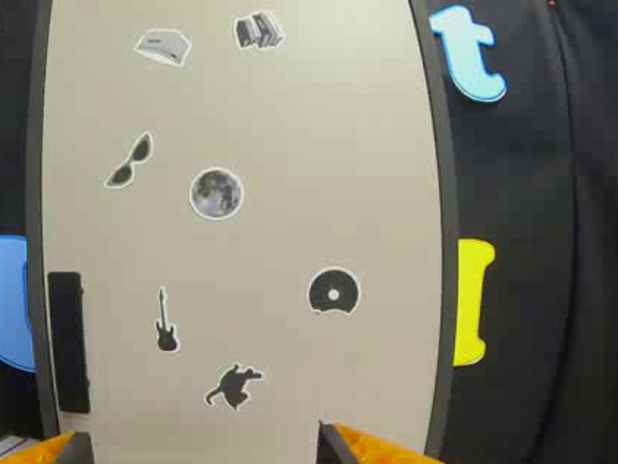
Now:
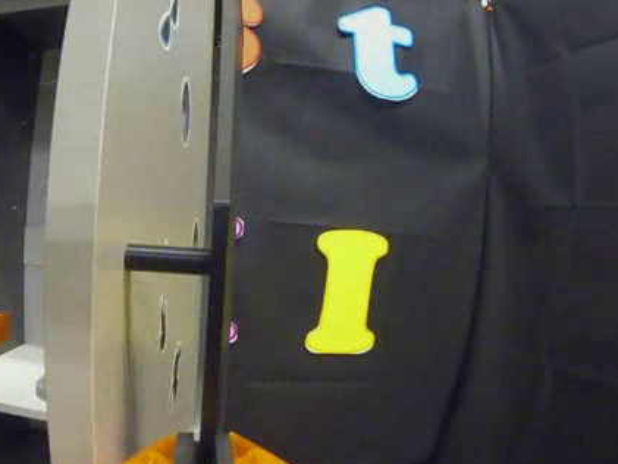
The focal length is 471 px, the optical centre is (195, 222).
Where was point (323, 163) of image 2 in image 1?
hidden
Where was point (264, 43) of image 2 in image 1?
hidden
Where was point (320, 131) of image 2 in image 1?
hidden
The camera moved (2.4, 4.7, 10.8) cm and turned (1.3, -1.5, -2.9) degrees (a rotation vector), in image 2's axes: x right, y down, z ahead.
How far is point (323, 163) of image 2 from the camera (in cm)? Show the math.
Match in image 1: hidden, so can't triangulate
Depth by eye: about 92.4 cm
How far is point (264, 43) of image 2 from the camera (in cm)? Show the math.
Match in image 1: hidden, so can't triangulate
Depth by eye: about 92.1 cm
